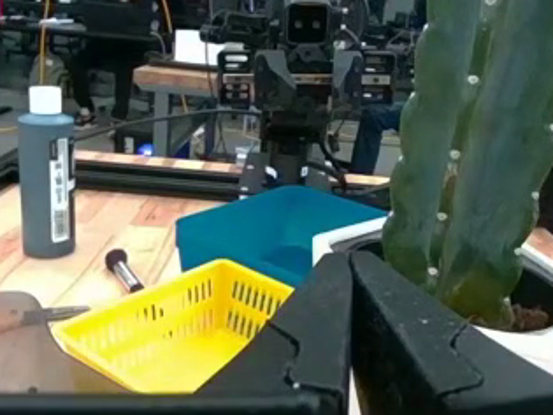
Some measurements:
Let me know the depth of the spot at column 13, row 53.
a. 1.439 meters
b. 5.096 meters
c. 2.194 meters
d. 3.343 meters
b
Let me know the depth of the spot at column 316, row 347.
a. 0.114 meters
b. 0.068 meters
b
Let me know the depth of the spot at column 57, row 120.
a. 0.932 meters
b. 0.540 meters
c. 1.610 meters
b
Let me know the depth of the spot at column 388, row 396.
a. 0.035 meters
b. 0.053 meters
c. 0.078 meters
c
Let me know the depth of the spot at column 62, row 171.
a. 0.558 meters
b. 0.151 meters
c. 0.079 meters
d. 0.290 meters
a
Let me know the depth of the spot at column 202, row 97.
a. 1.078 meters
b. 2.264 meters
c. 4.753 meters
b
